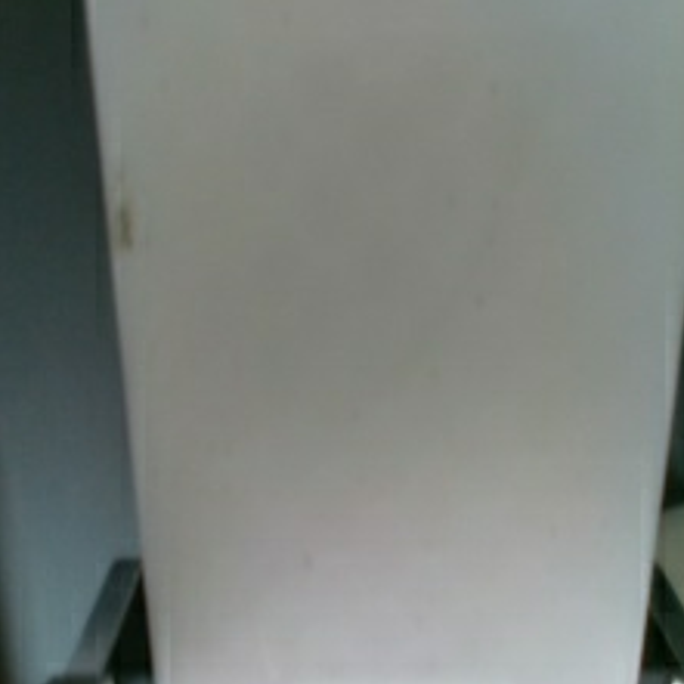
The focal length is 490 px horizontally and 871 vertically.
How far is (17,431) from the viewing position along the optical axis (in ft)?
0.663

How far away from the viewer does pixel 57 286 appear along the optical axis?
193mm

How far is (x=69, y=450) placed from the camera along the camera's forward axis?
8.06 inches

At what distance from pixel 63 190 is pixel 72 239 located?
11mm

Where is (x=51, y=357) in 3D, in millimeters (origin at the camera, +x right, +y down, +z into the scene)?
(-116, 3, 198)

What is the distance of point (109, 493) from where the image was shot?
0.687ft

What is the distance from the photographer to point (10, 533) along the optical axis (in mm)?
210

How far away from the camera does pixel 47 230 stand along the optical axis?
18.9 cm

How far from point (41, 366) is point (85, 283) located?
0.027m

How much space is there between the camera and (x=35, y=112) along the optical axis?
0.181m

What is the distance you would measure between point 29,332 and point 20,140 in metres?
0.042

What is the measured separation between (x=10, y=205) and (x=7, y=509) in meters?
0.074

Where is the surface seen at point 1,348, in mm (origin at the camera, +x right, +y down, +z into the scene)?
(-134, 1, 195)

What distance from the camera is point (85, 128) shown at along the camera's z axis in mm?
183

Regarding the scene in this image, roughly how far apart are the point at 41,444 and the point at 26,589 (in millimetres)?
41

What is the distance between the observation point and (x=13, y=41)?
0.176 metres

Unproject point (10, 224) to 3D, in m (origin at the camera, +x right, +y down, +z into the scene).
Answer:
(-0.126, -0.025, 0.187)
